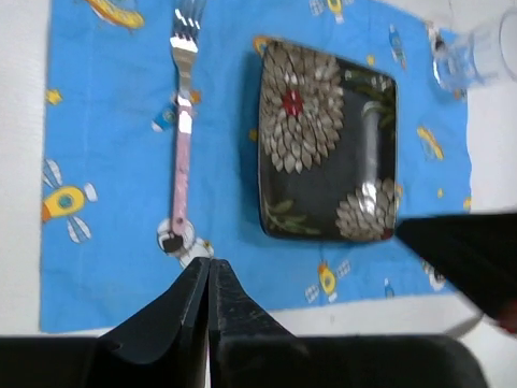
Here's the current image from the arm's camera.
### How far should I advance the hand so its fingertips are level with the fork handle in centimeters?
20 centimeters

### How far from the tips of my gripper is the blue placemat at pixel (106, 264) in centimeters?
21 centimeters

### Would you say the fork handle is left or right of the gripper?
left

